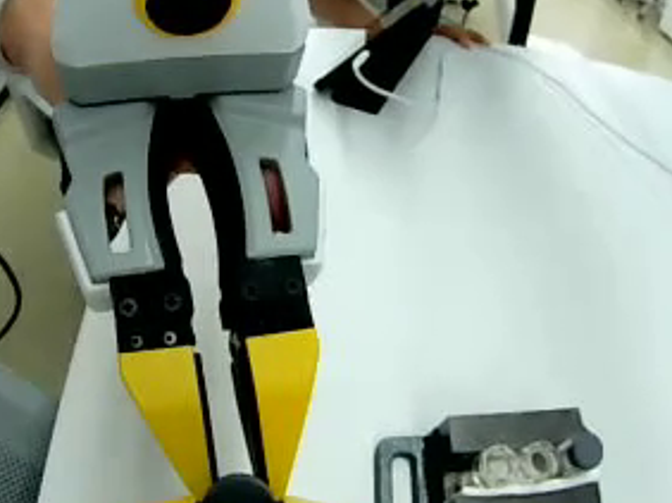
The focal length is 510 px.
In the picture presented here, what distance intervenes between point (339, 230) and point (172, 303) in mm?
242

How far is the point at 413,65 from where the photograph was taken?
55.4 cm

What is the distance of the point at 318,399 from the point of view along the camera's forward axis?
0.930ft

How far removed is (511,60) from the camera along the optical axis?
59.3cm

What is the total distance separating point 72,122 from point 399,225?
0.27 meters

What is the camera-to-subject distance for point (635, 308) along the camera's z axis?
1.150 feet

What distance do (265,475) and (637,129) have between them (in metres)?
0.59

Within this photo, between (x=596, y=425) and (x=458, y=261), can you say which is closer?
(x=596, y=425)

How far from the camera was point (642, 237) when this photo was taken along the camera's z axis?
0.40 metres

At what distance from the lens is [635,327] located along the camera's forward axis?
0.34 meters

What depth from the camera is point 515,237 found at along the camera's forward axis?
0.39 m

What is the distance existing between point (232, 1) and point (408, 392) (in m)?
0.24

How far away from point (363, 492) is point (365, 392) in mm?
61

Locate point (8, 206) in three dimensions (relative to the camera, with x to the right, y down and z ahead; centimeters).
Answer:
(-108.0, -15.9, 142.3)

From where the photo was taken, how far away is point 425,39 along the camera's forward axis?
591 millimetres

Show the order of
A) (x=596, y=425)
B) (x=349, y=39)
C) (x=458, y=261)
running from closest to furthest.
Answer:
(x=596, y=425)
(x=458, y=261)
(x=349, y=39)

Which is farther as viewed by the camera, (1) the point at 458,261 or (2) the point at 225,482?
(1) the point at 458,261

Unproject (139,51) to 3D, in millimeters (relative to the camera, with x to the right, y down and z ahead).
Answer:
(-53, -58, 127)

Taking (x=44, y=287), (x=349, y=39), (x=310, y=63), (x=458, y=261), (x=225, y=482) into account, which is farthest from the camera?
(x=44, y=287)

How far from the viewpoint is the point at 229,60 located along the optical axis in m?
0.14

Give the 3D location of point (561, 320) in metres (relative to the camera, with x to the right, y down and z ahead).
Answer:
(0.164, 0.048, 0.337)

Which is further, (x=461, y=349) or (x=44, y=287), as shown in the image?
(x=44, y=287)

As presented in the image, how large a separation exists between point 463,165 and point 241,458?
30.7 cm
